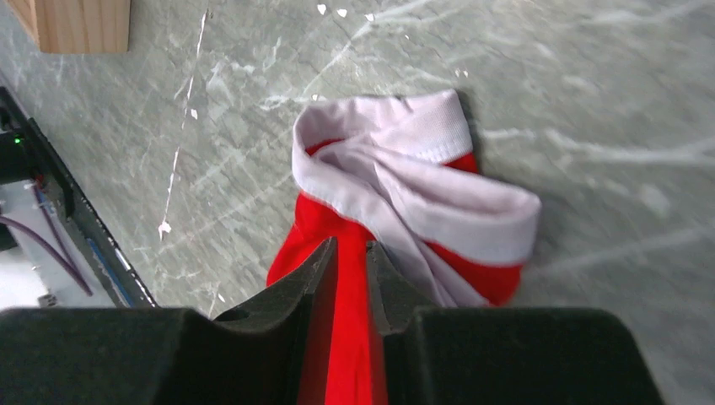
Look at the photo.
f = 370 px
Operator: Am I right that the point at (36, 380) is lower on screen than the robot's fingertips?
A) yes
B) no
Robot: A)
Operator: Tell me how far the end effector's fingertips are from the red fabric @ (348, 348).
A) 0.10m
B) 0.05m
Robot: B)
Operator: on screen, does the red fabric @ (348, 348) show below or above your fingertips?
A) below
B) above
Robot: A)
